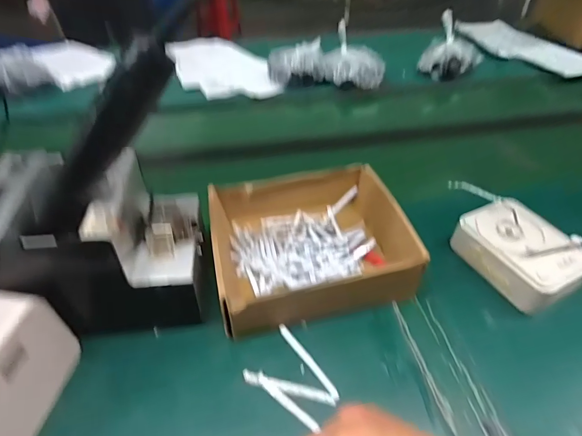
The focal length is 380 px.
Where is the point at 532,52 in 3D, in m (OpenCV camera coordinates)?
(0.622, -0.426, 0.979)

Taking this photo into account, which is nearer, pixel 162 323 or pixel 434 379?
pixel 434 379

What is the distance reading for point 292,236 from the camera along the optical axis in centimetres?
49.3

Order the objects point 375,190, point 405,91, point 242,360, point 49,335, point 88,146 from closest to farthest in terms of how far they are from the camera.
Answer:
point 88,146 < point 49,335 < point 242,360 < point 375,190 < point 405,91

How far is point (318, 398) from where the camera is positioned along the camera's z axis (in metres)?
0.35

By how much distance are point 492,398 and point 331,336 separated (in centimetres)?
15.8

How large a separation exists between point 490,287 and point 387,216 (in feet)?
0.49

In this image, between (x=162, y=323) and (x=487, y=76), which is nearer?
(x=162, y=323)

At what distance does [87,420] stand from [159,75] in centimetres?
34.8

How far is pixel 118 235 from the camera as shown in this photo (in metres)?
0.32

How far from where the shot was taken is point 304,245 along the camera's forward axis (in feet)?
1.57

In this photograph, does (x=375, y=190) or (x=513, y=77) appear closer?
(x=375, y=190)

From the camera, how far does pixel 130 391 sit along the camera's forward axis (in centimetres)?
41.3

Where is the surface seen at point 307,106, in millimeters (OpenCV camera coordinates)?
(38, -265, 902)

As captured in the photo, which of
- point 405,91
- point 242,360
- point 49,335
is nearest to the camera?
point 49,335

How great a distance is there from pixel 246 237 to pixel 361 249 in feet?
0.48

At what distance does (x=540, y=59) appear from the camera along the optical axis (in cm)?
95.7

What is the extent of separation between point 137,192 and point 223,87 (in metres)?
0.52

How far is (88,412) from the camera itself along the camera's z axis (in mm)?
390

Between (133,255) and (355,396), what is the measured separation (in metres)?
0.25

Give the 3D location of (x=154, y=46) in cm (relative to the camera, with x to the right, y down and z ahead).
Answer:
(-9.7, -12.2, 27.0)

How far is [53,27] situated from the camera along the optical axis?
1521 millimetres

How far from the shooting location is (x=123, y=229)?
33.5cm
